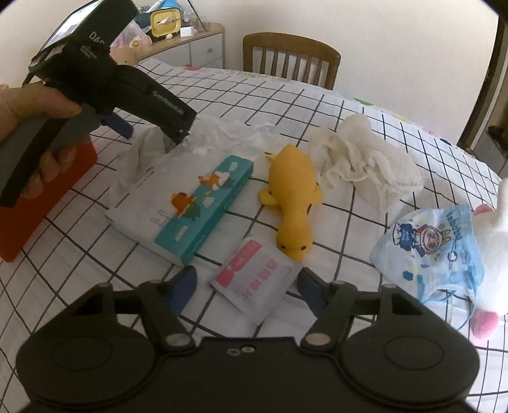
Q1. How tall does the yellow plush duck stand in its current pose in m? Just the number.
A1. 0.036

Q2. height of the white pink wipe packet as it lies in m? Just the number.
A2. 0.017

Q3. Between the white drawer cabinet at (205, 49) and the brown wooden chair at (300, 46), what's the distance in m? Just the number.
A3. 0.407

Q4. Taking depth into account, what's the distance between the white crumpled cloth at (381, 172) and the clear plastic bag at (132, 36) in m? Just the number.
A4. 0.877

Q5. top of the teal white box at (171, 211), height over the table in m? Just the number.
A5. 0.022

